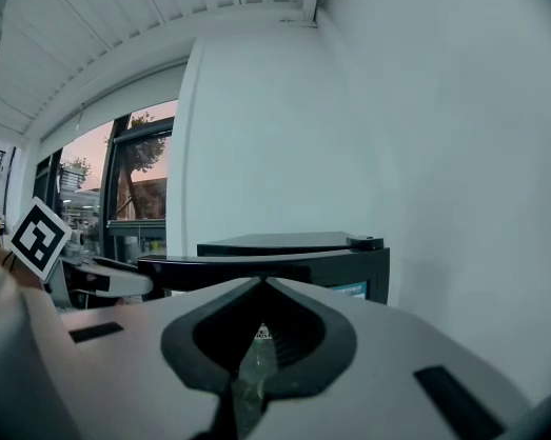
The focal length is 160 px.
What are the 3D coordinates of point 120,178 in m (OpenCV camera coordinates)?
(-1.359, -0.331, 1.011)

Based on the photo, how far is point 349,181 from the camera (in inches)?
27.64

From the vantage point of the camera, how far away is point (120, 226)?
0.97 metres

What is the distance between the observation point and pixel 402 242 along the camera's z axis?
0.54 metres

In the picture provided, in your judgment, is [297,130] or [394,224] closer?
[394,224]

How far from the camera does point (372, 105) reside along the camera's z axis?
1.854 ft

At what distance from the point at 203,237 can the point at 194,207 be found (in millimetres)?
154

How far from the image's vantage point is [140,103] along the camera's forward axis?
0.88 meters

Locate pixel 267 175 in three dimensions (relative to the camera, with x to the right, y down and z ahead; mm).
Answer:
(-38, -207, 714)

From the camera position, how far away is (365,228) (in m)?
0.70

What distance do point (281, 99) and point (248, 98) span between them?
0.19 metres

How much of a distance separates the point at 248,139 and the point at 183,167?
0.37 m

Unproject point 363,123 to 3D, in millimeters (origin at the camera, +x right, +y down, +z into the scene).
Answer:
(444, -462, 645)

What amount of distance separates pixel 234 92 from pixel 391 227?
3.465 feet

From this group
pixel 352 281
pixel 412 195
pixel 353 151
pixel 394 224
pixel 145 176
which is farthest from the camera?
pixel 145 176

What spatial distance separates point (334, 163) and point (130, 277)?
79.7 centimetres

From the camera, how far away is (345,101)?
27.63 inches

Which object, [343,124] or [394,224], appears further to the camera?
[343,124]

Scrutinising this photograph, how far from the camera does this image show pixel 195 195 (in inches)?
28.60

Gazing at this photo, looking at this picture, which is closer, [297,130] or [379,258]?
[379,258]

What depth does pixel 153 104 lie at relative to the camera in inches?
34.53

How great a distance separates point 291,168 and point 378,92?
0.55 metres

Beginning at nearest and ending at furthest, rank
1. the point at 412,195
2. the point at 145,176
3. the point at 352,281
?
the point at 352,281, the point at 412,195, the point at 145,176
